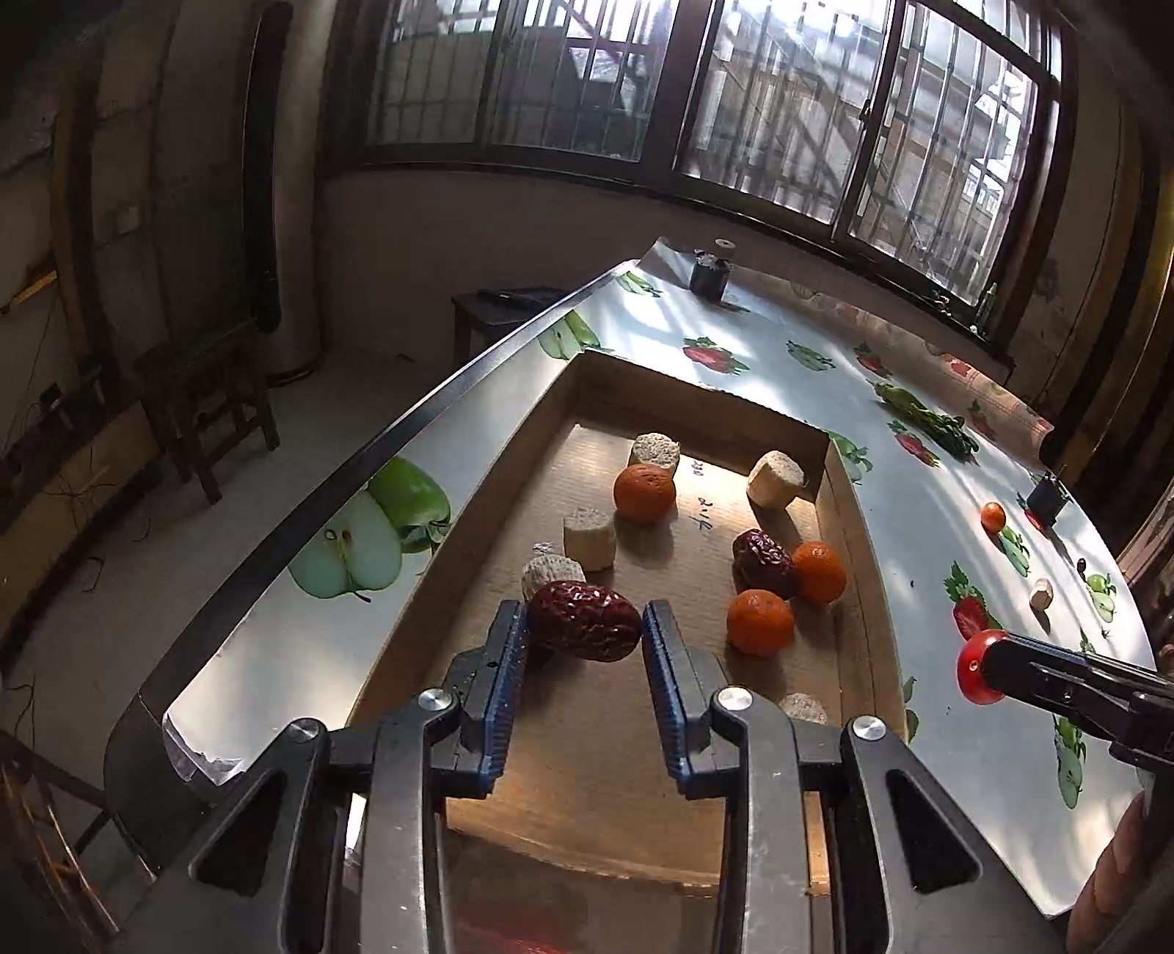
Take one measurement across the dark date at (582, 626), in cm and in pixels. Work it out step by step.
Physical size ~ 2.0 cm
Opposite edges: (576, 655), (593, 586)
Size in the image = sqrt((593 - 576)**2 + (655 - 586)**2) = 71 px
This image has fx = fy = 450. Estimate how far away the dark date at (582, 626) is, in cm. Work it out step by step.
Depth = focal length * physical size / size in the image = 450 * 2.0 / 71 = 12.7 cm
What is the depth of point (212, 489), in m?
1.036
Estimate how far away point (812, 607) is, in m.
0.227
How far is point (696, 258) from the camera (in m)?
0.629
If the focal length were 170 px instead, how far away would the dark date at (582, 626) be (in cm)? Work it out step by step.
Depth = focal length * physical size / size in the image = 170 * 2.0 / 71 = 4.8 cm
